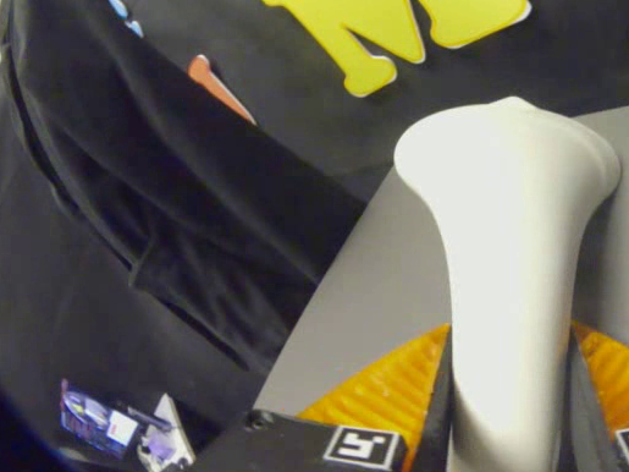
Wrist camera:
what is distance of the spot at pixel x=285, y=121 to the camera
Measure in meters. Number only. 0.729
what is distance of the spot at pixel x=453, y=61 to the camera
Measure in meters. Number only. 0.457
what is distance of the spot at pixel x=398, y=373 to the camera
Measure in meters. Number only. 0.115
what is distance of the spot at pixel x=247, y=1 to the camera
Measure in meters. Number only. 0.557
what is distance of the spot at pixel x=376, y=340 to the camera
Measure in meters. Number only. 0.222
